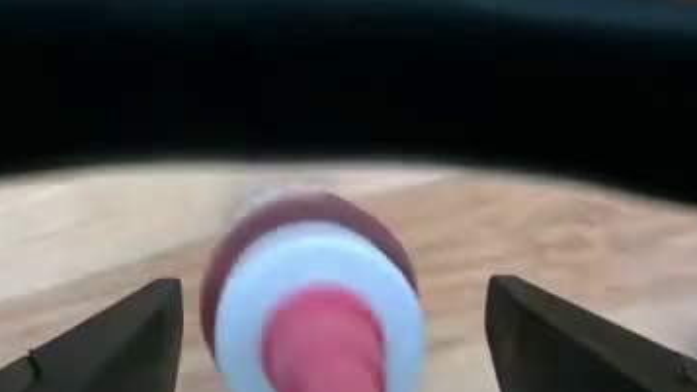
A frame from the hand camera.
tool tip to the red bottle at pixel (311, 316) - 22 millimeters
